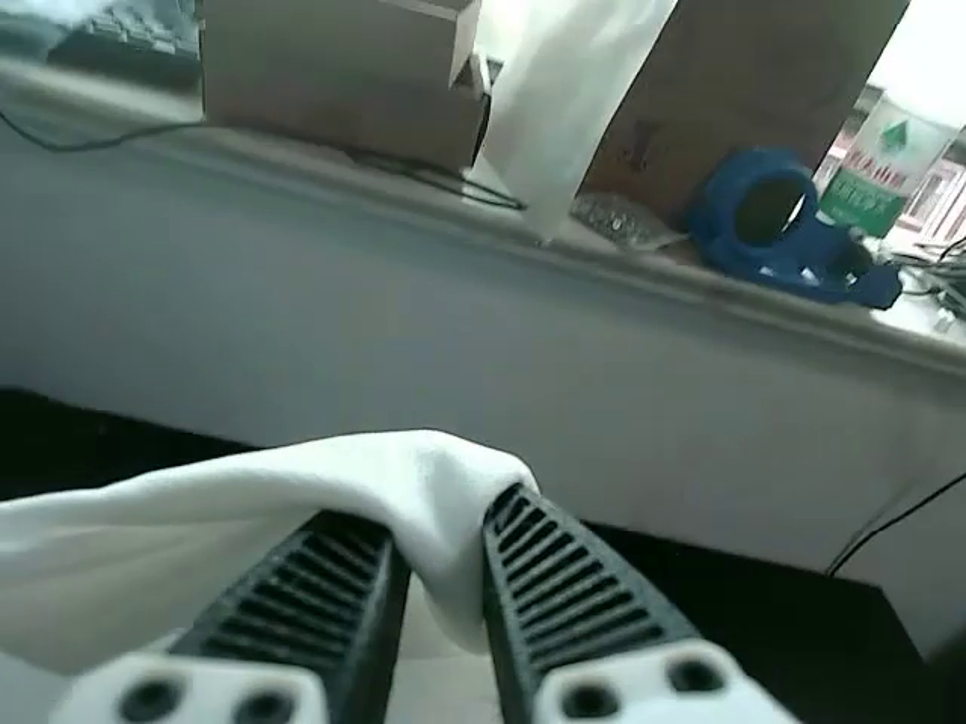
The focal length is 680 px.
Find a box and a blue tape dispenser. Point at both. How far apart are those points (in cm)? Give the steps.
Box: at (740, 74), depth ≈ 47.8 cm
Blue tape dispenser: at (812, 257), depth ≈ 53.1 cm
Offset across the image ≈ 14.1 cm
Depth offset = 53.1 − 47.8 = 5.3 cm
Straight-line distance = √(offset across the image² + depth offset²) = √(14.1² + 5.3²) = 15.1 cm
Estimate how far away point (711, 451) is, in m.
0.61
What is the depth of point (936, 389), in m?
0.57
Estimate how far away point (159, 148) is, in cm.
47.0
